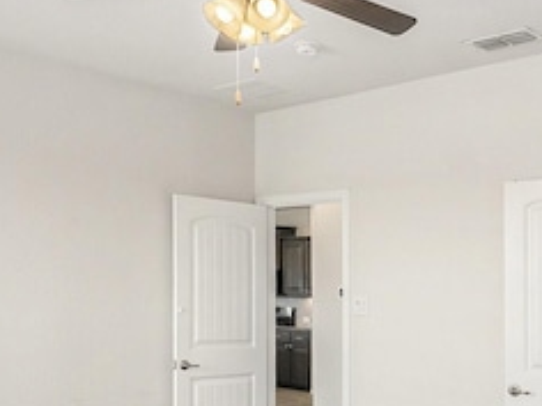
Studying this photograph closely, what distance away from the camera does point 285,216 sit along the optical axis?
1104 centimetres

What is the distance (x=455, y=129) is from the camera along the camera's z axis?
4583 mm

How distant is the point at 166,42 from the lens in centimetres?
427

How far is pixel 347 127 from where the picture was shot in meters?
5.21

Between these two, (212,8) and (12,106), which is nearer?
(212,8)

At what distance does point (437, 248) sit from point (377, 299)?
1.81 ft

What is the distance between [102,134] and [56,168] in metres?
0.39

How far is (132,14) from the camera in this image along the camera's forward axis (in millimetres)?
3866

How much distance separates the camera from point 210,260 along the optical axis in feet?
17.3

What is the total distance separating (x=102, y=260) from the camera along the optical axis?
487 cm

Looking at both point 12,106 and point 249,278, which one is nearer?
point 12,106

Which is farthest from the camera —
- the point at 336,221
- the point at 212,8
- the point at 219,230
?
the point at 336,221

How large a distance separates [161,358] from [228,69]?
1884mm

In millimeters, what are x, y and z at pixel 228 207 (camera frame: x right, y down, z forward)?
(-280, 45, 5403)

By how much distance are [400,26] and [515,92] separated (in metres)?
1.82

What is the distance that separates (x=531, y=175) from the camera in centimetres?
420

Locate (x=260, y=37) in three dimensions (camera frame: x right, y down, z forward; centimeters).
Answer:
(-3, -54, 268)

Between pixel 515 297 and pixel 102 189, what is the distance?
8.41 feet

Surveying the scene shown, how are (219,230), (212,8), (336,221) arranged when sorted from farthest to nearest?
(336,221) > (219,230) > (212,8)

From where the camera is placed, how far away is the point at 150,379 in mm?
5000

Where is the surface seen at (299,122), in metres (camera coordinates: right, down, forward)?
(0.21, -0.55, 5.55)

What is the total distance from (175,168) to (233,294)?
93 centimetres

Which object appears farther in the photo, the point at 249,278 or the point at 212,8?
the point at 249,278
